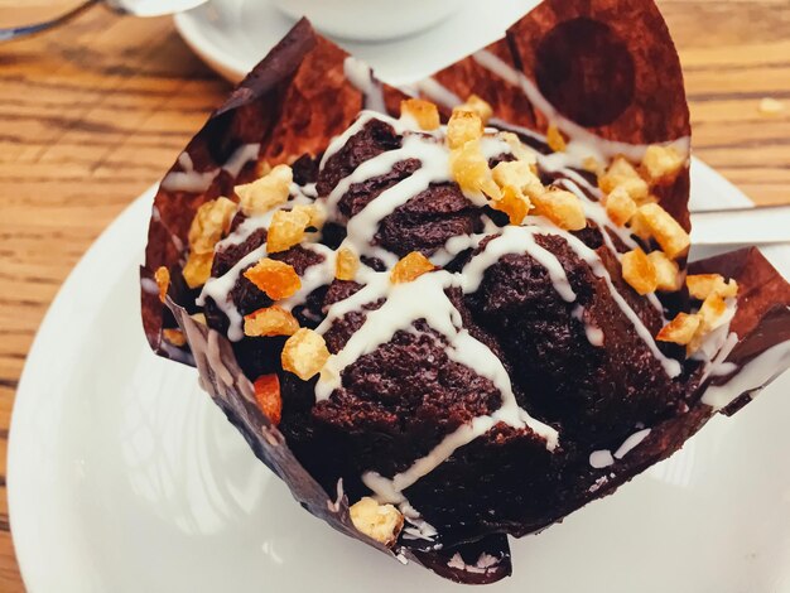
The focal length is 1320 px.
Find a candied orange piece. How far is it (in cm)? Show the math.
Position in the image: (473, 170)
Edge pixels: (458, 149), (492, 198)
Size in the image = √((492 - 458)² + (198 - 149)²) = 60 px
True size ≈ 1.0 cm
Depth = focal length · true size / size in the image = 1320 · 1.0 / 60 = 22.0 cm
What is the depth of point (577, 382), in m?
0.219
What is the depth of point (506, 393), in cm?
21.3
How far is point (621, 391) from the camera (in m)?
0.222
